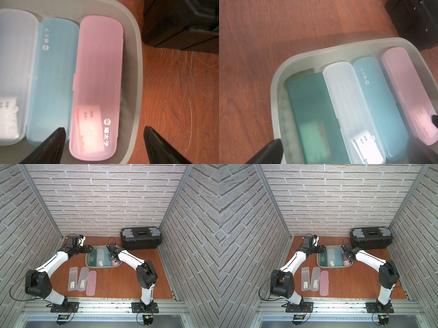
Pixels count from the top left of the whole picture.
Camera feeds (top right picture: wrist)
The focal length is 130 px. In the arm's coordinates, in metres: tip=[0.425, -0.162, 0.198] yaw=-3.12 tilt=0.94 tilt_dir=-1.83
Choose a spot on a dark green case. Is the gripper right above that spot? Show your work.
Dark green case: pixel (310, 109)
Spot straight below the gripper: (314, 135)
Offset right in the picture ≈ -0.010 m
Offset up in the picture ≈ 0.039 m
Picture right, in the arm's axes = (cos(yaw), sin(yaw)) = (cos(-3.12), sin(-3.12)) = (-1.000, -0.022)
Picture up, in the arm's axes = (-sin(yaw), cos(yaw)) = (0.022, -1.000)
Move = offset right × picture right + offset up × picture up = -0.010 × (-1.000, -0.022) + 0.039 × (0.022, -1.000) = (0.011, -0.039) m
Target = tip + move = (0.425, -0.162) + (0.011, -0.039) = (0.436, -0.201) m
Distance to move = √(0.011² + (-0.039)²) = 0.041 m
Lined up (within 0.02 m)? 0.041 ≥ 0.02, so no
